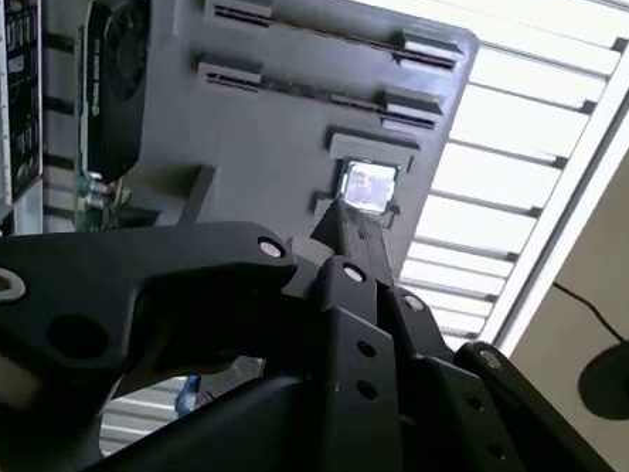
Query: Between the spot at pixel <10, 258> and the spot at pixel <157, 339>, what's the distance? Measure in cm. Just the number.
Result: 2.9
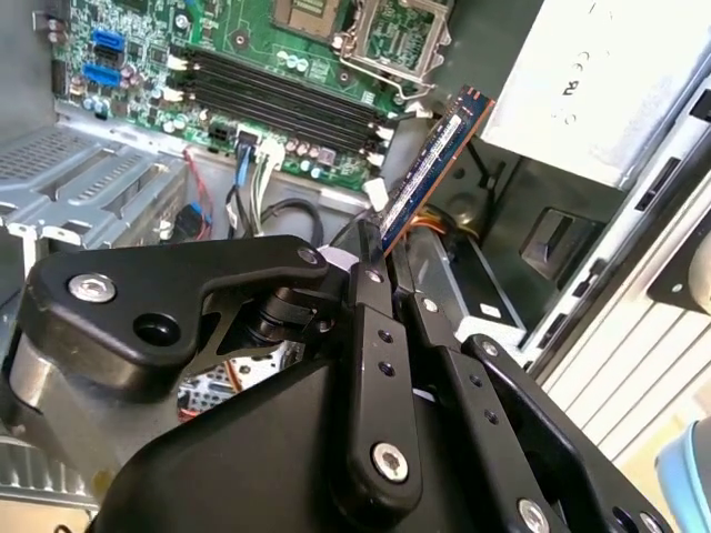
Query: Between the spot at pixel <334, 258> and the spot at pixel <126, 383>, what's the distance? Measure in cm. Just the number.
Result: 7.3
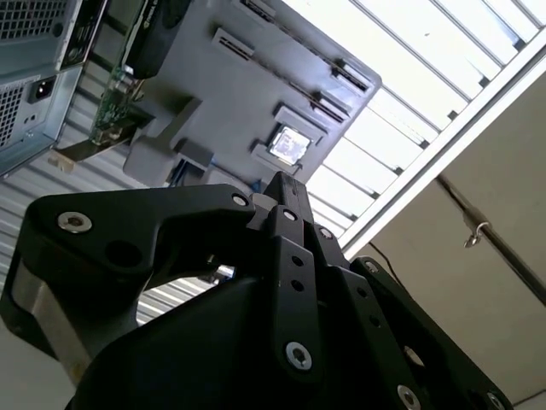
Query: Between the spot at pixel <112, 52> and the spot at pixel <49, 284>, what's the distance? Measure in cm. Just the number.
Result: 32.6
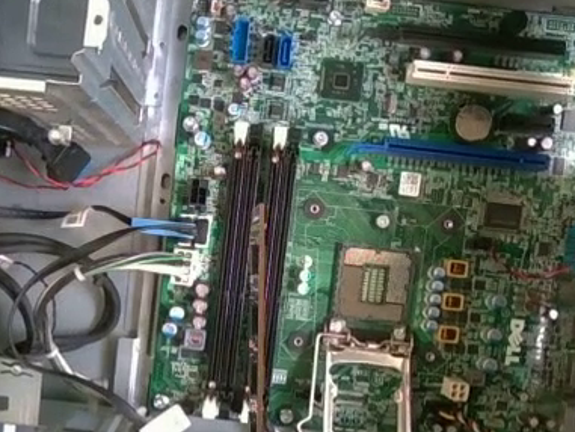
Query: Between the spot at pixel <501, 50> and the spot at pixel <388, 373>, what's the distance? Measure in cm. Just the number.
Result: 18.6
